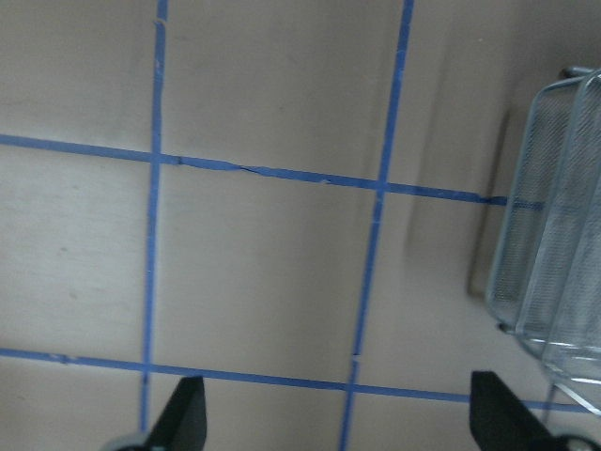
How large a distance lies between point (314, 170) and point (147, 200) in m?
0.179

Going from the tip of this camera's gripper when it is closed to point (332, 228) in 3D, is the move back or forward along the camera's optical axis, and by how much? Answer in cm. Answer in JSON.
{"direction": "forward", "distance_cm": 31.1}

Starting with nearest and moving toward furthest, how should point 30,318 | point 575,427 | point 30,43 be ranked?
1. point 30,43
2. point 30,318
3. point 575,427

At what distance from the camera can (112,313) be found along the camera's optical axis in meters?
0.486

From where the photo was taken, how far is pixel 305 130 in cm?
44.8

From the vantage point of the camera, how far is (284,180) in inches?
18.07

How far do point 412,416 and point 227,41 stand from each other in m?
0.470

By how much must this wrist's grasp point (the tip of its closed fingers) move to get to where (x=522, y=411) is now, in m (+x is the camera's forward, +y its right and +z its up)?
(-0.042, 0.048, 0.009)

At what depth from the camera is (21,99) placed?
436 mm

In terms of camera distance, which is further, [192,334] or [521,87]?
[192,334]

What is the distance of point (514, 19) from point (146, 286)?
0.473 metres

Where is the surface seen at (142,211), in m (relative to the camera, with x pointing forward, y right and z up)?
(0.463, -0.174, 0.011)

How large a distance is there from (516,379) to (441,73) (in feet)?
1.192

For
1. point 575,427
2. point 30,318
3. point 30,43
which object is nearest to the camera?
point 30,43

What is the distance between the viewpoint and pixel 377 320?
0.495m

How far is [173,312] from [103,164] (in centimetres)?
17.6

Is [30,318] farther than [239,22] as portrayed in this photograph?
Yes

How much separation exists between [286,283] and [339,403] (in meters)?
0.163

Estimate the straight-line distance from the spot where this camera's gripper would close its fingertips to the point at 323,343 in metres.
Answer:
0.349

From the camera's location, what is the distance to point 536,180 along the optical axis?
0.455 meters

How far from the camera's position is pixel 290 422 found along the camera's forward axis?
52.1cm

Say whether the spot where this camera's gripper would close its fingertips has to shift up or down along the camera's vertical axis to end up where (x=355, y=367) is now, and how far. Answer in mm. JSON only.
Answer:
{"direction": "down", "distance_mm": 110}

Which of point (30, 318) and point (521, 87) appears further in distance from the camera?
point (30, 318)

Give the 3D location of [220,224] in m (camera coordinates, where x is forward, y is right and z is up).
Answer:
(0.467, -0.092, -0.002)

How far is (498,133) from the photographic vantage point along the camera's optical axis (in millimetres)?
454

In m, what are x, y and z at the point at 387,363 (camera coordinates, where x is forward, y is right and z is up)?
(0.507, 0.095, -0.164)

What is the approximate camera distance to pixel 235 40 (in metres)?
0.429
